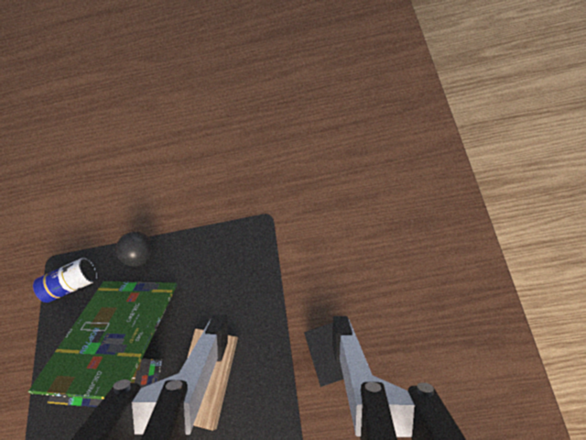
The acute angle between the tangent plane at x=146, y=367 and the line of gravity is 0 deg.
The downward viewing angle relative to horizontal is 67 deg.
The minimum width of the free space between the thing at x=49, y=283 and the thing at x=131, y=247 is 4.4 centimeters.
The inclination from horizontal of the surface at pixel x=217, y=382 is 0 deg.
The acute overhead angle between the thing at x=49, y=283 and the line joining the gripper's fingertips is 23 deg.
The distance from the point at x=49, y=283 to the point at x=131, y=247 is 11.1 centimeters.
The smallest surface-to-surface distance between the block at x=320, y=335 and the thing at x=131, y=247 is 21.0 centimeters.
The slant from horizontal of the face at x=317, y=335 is 0 deg.
